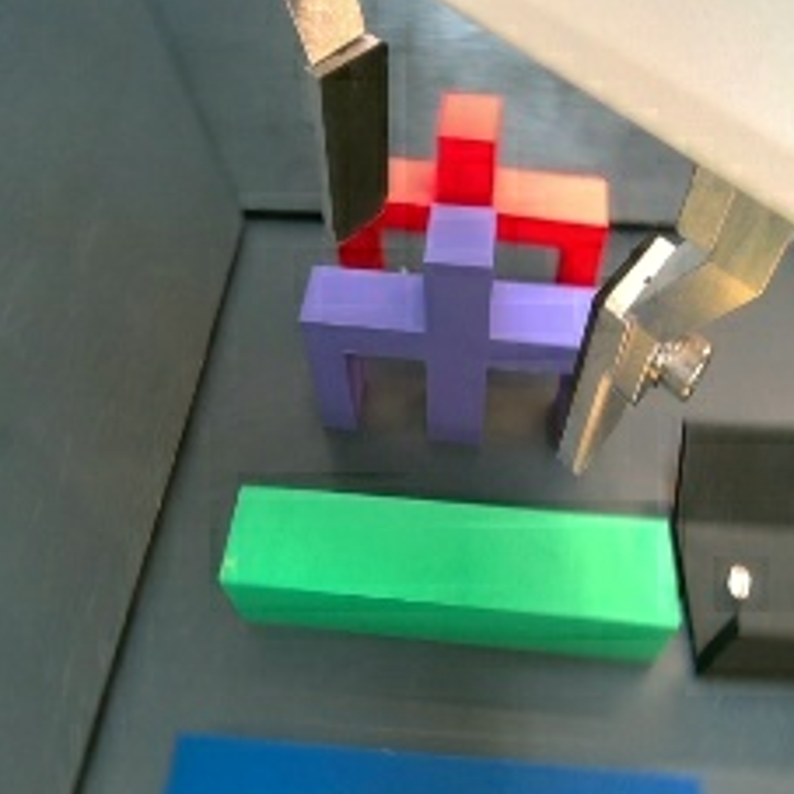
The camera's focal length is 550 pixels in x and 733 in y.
<question>How long is the green block in reality (m)?</question>
<answer>approx. 0.198 metres</answer>
